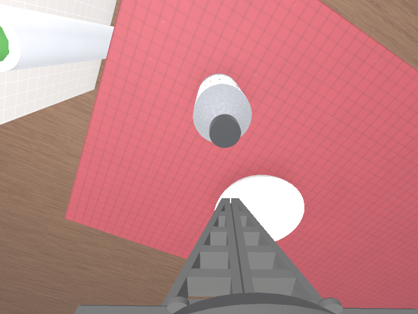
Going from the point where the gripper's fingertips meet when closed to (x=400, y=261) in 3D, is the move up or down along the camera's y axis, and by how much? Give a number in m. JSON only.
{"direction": "down", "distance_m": 0.246}

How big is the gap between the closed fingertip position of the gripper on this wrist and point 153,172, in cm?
34.1

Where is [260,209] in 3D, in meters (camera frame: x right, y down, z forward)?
(0.112, 0.113, 0.463)

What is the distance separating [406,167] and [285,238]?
285mm

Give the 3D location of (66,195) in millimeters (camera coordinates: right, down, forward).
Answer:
(-1001, 268, 1487)

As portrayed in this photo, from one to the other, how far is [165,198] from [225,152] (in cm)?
16.7

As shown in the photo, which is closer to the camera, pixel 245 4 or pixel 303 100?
pixel 245 4

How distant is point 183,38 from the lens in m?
0.32

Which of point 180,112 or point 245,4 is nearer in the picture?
point 245,4

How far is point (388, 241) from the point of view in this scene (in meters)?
0.51

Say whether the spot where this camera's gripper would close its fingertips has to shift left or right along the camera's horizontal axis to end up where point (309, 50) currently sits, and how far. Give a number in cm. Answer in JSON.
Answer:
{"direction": "right", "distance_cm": 14.3}

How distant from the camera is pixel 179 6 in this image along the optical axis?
0.30 metres

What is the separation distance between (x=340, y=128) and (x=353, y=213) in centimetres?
21.8

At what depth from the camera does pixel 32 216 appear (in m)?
1.58

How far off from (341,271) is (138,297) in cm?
210.2

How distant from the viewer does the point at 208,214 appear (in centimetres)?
47.6

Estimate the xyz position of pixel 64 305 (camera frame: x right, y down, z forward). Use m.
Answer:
(-1.457, 1.496, 2.134)

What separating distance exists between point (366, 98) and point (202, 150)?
293 mm

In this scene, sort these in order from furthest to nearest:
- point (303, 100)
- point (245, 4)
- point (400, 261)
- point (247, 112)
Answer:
point (400, 261)
point (303, 100)
point (245, 4)
point (247, 112)

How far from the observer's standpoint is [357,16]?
993 mm

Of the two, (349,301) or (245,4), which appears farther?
(349,301)

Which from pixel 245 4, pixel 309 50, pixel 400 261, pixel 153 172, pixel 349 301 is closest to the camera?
pixel 245 4

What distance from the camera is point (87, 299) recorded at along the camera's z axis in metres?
2.08

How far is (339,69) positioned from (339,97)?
47 millimetres

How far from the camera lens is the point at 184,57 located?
32.8 centimetres

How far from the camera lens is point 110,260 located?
1.80 m

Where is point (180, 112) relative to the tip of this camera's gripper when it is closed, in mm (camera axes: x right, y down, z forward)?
(-60, -100, 262)
